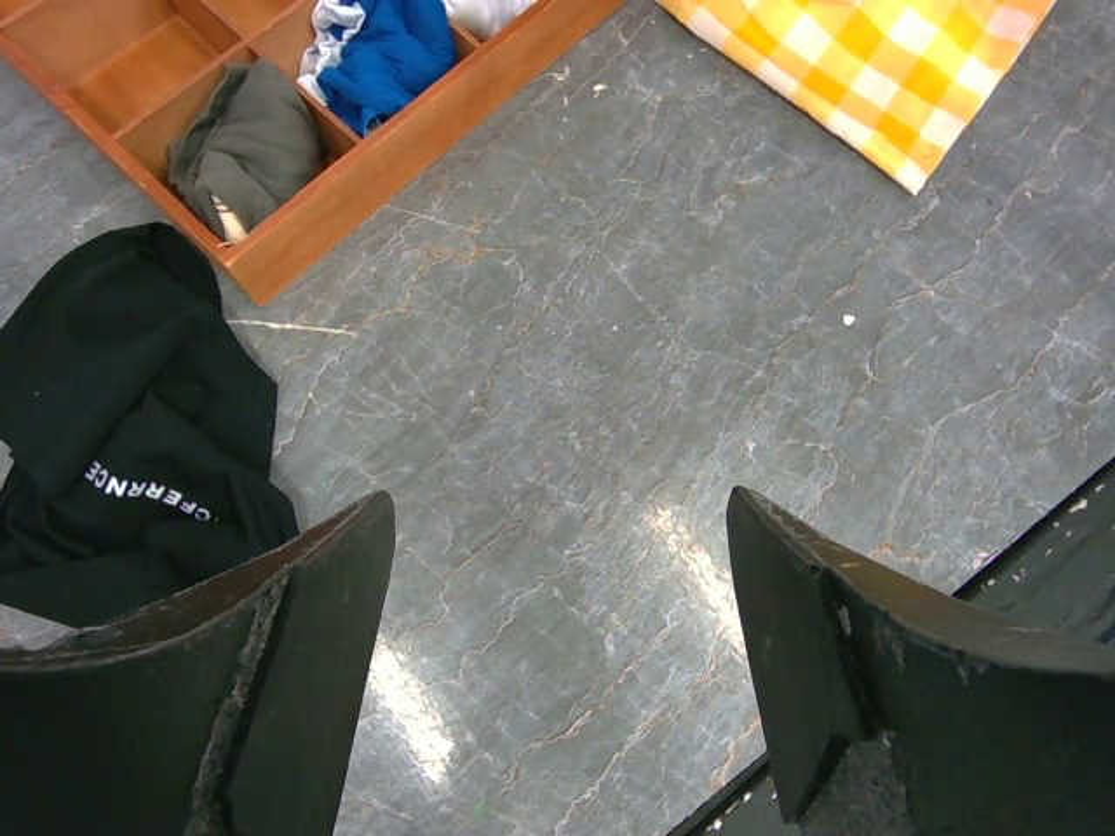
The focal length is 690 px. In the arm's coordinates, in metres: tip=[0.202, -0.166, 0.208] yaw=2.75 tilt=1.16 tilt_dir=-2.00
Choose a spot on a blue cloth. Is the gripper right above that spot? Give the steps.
Blue cloth: pixel (405, 51)
Going straight down, the gripper lands at: (529, 569)
Gap right in the image ≈ -0.068 m
Gap up in the image ≈ 0.254 m
Image right, in the arm's axes = (cos(yaw), sin(yaw)) = (cos(2.75), sin(2.75)) = (-0.924, 0.382)
Image up, in the arm's axes = (-sin(yaw), cos(yaw)) = (-0.382, -0.924)
Move = gap right × image right + gap up × image up = -0.068 × (-0.924, 0.382) + 0.254 × (-0.382, -0.924) = (-0.034, -0.261) m
Target = tip + move = (0.202, -0.166) + (-0.034, -0.261) = (0.168, -0.427) m
Length of the move = √((-0.034)² + (-0.261)²) = 0.263 m
Lined up (within 0.02 m)? 0.263 ≥ 0.02, so no
